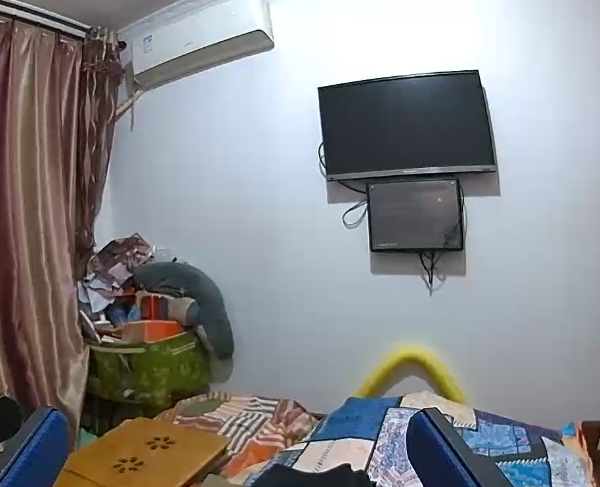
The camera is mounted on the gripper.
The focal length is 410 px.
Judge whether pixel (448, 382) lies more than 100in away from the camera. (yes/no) No
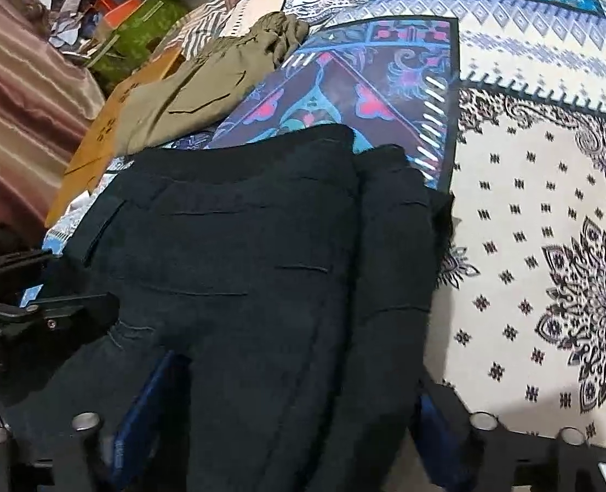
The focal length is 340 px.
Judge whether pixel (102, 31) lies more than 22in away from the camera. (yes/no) Yes
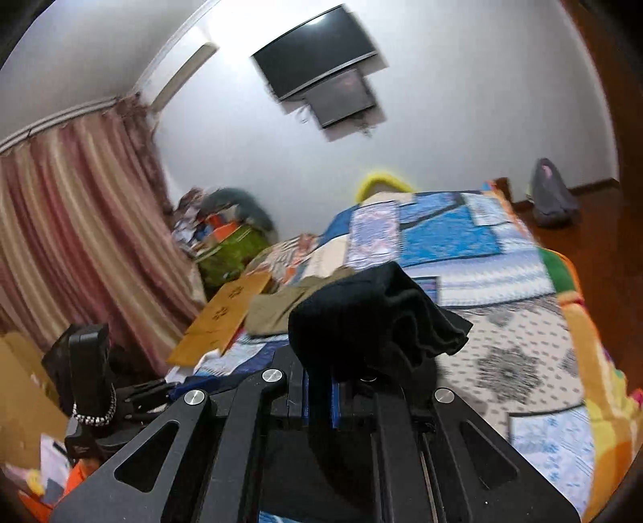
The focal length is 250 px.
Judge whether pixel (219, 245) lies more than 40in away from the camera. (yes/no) Yes
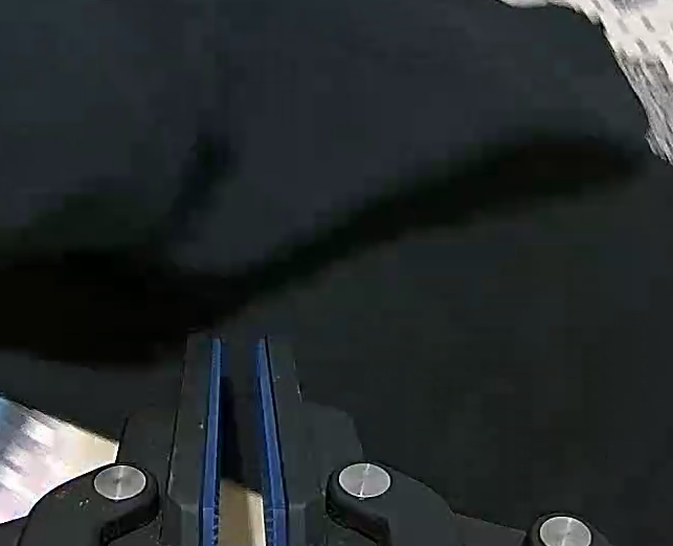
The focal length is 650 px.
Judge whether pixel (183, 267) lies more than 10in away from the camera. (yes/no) No
